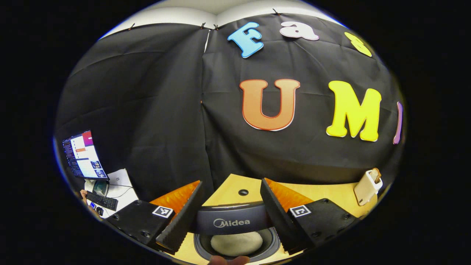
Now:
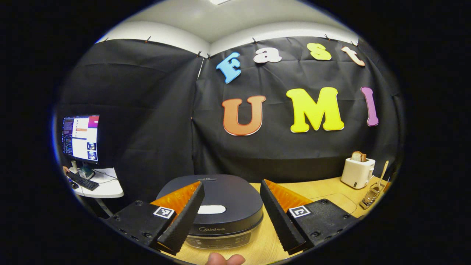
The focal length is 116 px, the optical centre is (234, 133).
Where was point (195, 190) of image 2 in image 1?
on the gripper
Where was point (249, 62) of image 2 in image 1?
[274, 34]
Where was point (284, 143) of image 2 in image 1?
[316, 146]
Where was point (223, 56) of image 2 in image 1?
[236, 26]
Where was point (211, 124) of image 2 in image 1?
[227, 111]
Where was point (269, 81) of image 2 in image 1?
[304, 62]
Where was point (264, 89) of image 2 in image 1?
[298, 73]
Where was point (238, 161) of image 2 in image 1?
[261, 159]
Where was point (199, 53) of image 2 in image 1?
[203, 25]
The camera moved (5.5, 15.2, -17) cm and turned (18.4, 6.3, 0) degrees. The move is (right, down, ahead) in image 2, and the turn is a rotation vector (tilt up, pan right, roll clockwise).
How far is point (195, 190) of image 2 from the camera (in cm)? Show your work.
Same point in image 1: it moves with the camera, so can't triangulate
Depth ≈ 12.0 cm
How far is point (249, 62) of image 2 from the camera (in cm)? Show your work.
Same point in image 1: (274, 34)
Lens distortion: too large to triangulate
Depth ≈ 76.8 cm
